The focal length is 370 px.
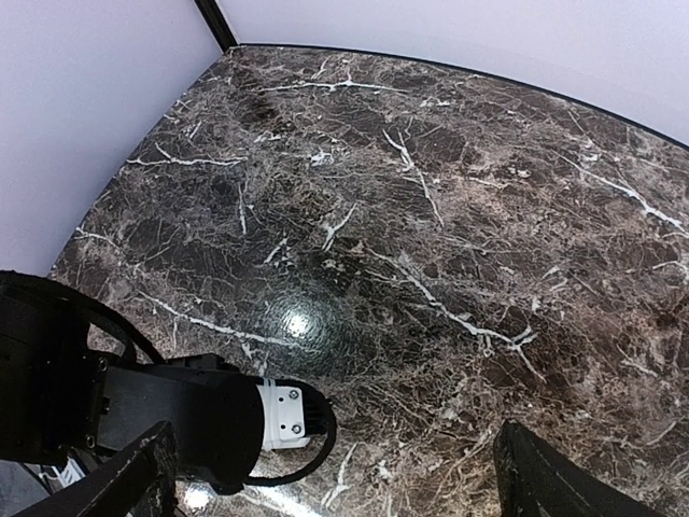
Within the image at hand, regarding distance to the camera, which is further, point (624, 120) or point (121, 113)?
point (121, 113)

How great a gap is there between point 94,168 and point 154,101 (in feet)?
0.622

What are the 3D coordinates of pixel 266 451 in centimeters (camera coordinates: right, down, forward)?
(-6.8, 19.2, 33.1)

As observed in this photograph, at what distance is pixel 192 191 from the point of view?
1.706 feet

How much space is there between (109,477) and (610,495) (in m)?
0.105

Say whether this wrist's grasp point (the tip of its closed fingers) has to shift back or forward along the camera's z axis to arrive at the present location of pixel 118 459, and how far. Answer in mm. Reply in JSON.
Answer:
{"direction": "back", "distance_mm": 26}

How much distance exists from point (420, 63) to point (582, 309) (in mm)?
443

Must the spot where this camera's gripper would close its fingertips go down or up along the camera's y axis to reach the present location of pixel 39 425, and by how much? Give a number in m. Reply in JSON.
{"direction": "down", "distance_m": 0.021}

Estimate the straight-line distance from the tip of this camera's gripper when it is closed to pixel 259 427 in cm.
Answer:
9.4

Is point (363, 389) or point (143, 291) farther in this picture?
point (143, 291)

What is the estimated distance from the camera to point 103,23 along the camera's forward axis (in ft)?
1.633

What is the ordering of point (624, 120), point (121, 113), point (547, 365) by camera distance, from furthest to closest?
point (121, 113), point (624, 120), point (547, 365)

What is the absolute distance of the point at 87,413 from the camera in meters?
0.135

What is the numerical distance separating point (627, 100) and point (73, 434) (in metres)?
0.682

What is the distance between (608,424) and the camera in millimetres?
258

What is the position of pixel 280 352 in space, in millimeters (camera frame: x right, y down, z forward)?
(-57, 98, 375)

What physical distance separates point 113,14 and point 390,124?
0.569 meters

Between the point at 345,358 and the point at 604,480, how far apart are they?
0.290 meters

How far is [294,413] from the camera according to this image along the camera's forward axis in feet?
0.780

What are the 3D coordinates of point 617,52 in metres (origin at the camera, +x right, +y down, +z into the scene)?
(0.381, -0.279, 0.340)

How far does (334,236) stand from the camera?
42.2 centimetres

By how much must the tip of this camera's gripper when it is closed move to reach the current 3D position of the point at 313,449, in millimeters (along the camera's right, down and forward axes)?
(-20, 131, 228)

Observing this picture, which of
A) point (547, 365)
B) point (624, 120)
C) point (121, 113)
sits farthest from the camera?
point (121, 113)

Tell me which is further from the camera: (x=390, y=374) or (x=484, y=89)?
(x=484, y=89)

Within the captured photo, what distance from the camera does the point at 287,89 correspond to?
57.4 cm

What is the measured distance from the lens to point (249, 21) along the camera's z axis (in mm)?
666

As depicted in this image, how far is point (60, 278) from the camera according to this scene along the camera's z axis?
0.526 m
